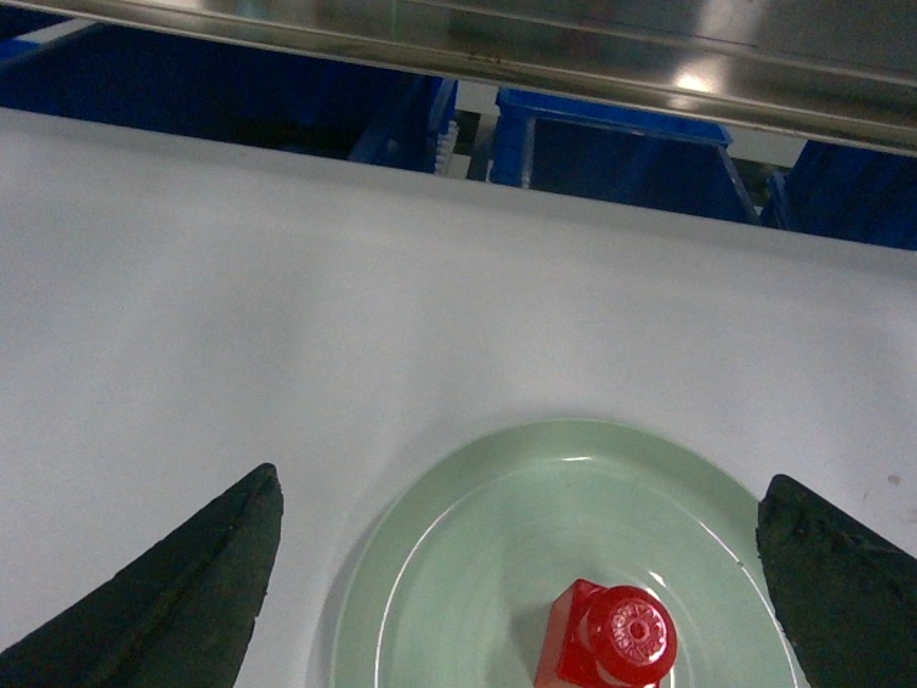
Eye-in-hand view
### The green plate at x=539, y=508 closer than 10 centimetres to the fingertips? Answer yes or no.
no

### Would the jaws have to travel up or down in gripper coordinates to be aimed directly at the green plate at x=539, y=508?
down

